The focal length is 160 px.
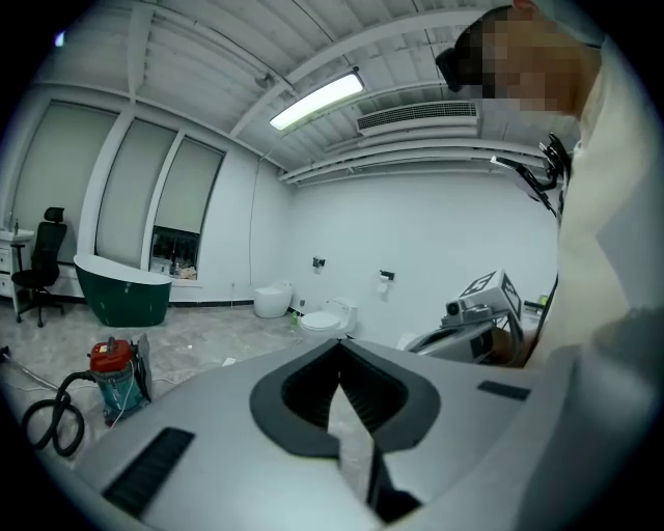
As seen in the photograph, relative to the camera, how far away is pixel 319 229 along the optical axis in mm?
2633

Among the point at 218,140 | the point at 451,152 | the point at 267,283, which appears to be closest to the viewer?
the point at 451,152

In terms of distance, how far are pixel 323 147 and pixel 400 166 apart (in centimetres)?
127.5

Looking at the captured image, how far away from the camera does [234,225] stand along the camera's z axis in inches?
91.66

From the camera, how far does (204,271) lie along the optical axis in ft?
6.690

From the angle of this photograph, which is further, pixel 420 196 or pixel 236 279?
pixel 236 279

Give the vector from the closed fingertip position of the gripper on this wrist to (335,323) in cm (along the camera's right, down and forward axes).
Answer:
(-0.6, 57.4, 154.5)

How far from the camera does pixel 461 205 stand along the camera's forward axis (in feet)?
4.994

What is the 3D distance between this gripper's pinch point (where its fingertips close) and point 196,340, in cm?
202.3

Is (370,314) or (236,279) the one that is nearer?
(370,314)

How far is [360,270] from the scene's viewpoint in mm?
2151

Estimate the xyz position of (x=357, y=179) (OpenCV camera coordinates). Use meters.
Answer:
(0.355, -1.390, 2.347)

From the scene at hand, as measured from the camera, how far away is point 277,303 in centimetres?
243.0

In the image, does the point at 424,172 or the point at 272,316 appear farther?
the point at 272,316

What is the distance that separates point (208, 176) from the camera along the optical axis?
1.909 m

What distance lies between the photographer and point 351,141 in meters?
1.891

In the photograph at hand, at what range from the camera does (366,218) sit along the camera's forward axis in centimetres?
218.4

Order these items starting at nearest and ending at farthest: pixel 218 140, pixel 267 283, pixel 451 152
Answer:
pixel 451 152
pixel 218 140
pixel 267 283

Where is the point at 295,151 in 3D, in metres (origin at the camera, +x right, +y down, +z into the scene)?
(-0.713, -2.019, 2.384)

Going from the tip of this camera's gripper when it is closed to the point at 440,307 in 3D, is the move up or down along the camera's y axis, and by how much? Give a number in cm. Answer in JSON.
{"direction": "down", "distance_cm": 42.3}

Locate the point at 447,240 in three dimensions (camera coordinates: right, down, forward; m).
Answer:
(1.305, -0.299, 1.594)

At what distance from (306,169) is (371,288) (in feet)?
7.033

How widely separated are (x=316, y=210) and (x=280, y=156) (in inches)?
50.17

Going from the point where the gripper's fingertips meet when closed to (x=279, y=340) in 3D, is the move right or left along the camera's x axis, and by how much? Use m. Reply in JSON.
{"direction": "left", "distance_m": 0.711}

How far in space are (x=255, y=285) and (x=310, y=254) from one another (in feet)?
4.053

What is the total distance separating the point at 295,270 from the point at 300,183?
1806mm

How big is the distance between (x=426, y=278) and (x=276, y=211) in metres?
2.814
